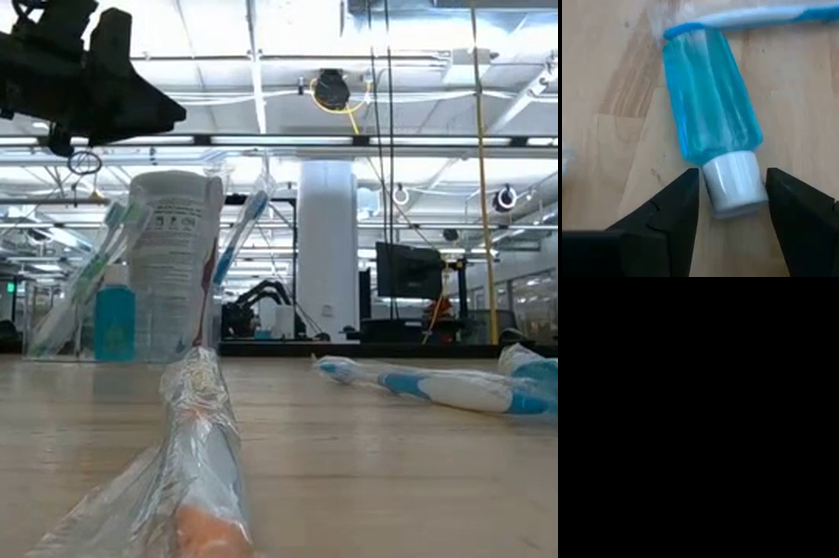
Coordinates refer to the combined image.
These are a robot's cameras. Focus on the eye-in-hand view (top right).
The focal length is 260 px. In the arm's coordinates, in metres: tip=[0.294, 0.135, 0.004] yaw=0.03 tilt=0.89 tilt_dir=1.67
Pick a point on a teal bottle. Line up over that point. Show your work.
Teal bottle: at (712, 108)
Going straight down, the gripper lands at: (732, 177)
Offset right in the image ≈ -0.007 m
Offset up in the image ≈ 0.028 m
Image right, in the arm's axes = (cos(yaw), sin(yaw)) = (cos(0.03), sin(0.03)) = (1.000, 0.030)
Image up, in the arm's axes = (-sin(yaw), cos(yaw)) = (-0.030, 1.000)
Move = offset right · image right + offset up · image up = -0.007 · (1.000, 0.030) + 0.028 · (-0.030, 1.000) = (-0.008, 0.028) m
New position = tip + move = (0.294, 0.135) + (-0.008, 0.028) = (0.286, 0.163) m
Distance to move = √((-0.008)² + 0.028²) = 0.029 m
Lined up before moving (within 0.02 m)? 0.029 ≥ 0.02, so no
